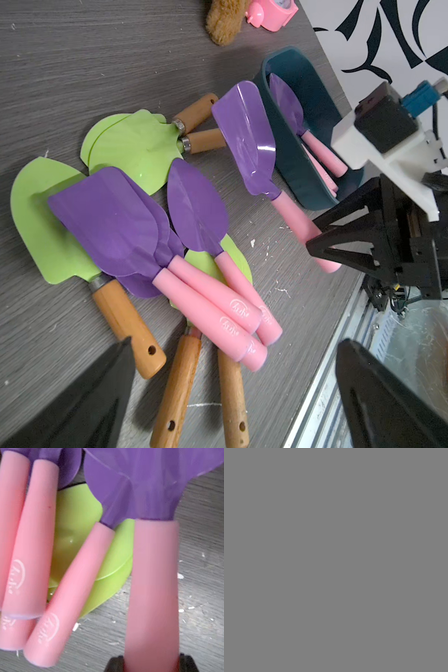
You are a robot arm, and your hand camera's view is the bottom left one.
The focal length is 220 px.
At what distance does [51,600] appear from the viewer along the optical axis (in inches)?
6.57

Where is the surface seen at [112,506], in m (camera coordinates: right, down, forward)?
(0.001, -0.037, 0.162)

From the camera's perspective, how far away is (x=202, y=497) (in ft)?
0.50

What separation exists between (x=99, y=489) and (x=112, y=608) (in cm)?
9.6

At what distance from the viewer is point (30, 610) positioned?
0.15m

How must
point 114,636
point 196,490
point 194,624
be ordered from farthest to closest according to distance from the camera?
point 114,636 > point 194,624 > point 196,490

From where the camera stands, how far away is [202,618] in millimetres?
175

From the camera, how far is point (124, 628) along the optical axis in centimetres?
20.2

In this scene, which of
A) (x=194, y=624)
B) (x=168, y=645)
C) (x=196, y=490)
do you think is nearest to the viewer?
(x=168, y=645)

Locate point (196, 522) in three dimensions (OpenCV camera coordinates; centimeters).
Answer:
(6.5, -2.7, 15.8)

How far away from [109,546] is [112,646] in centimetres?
9.4

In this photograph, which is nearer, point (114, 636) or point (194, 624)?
point (194, 624)

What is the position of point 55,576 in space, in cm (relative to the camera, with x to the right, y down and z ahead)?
(-4.3, 1.2, 19.3)

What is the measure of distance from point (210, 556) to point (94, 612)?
0.11m

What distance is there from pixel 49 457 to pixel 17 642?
12.4 cm

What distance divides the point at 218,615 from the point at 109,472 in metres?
0.14

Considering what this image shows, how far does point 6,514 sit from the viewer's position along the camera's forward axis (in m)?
0.16

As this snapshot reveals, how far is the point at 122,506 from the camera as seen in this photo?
0.16 metres

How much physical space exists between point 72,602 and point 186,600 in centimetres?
8.9

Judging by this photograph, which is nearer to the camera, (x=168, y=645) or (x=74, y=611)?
(x=168, y=645)

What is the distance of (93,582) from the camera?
16.5 cm

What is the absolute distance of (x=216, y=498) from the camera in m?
0.15
